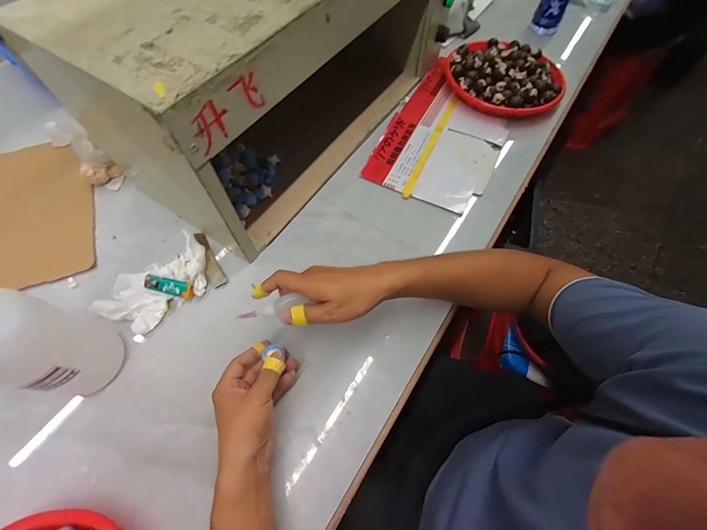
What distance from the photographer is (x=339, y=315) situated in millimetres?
373

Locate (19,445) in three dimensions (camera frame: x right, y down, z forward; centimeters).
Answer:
(-42.1, 22.7, 40.2)

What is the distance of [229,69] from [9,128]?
716 mm

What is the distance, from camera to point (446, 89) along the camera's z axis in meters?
0.681

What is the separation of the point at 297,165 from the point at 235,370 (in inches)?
15.31

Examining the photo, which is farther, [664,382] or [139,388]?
[139,388]

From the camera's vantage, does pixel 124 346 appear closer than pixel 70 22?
No

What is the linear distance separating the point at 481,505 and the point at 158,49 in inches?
23.30

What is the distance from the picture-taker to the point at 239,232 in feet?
1.507

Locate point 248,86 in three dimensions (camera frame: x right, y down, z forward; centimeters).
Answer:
(-11.3, -19.2, 34.3)

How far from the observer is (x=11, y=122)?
69.0 centimetres

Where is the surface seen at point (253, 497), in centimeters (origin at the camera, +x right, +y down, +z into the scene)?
(-10.3, 23.9, 32.9)

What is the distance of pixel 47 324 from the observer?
1.137 feet

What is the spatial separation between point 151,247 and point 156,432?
0.945 feet

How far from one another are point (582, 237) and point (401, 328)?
4.179 ft

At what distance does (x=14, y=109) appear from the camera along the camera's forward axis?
0.708 m

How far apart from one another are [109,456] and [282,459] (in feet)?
0.714

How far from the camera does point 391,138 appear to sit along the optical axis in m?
0.642

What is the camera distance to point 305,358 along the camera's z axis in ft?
1.460

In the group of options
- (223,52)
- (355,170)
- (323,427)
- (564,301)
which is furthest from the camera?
(355,170)

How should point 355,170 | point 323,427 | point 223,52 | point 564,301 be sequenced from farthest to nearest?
point 355,170, point 323,427, point 564,301, point 223,52

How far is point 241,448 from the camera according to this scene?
0.330m

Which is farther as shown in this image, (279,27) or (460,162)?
(460,162)
